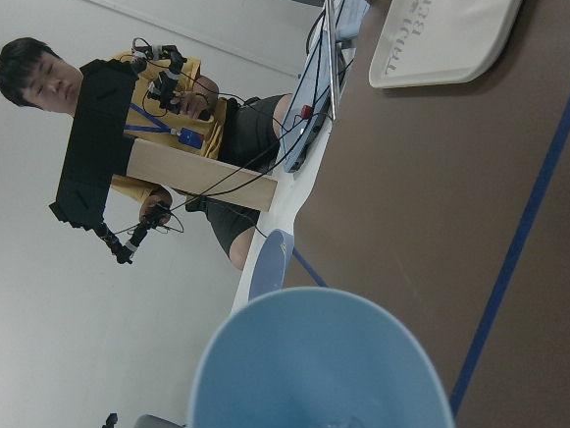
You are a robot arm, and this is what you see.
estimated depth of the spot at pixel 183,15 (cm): 230.8
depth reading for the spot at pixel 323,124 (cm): 99.4
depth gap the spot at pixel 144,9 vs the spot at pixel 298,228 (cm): 158.9
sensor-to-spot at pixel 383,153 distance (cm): 48.4
